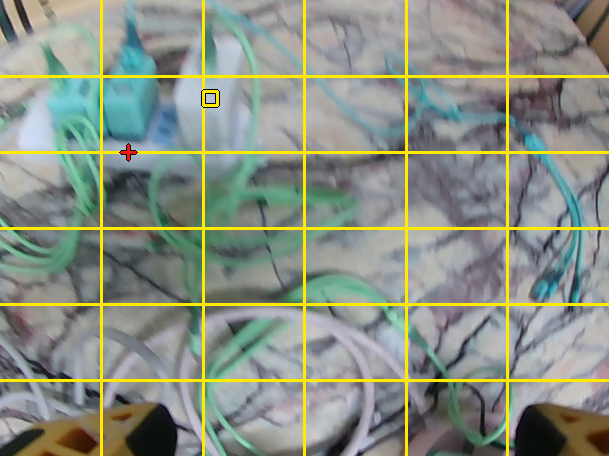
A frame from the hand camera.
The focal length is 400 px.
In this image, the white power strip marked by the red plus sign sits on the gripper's left.
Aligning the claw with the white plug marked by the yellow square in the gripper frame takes 62 mm to the left and 59 mm up.
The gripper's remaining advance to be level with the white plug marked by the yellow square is 148 mm.
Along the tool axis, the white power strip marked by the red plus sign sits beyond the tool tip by 176 mm.
